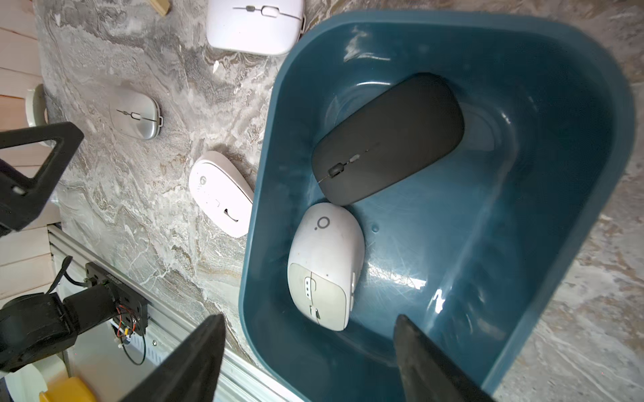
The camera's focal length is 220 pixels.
Q: What move in the gripper's own frame would carry the fingertips to the grey mouse seen at (137,120)? (Unit: centimeters) A rough figure will do.
A: 25 centimetres to the left, then 4 centimetres up, then 27 centimetres forward.
Q: Is the oval white mouse seen at (220,189) beyond where the jaws end up after a 7 centimetres advance along their pointing direction? Answer yes or no.
A: Yes.
Q: How far is the oval white mouse seen at (220,189) displaced sideways from the gripper fingers? (Unit: centimeters) A rough figure will do.
A: 10 centimetres to the left.
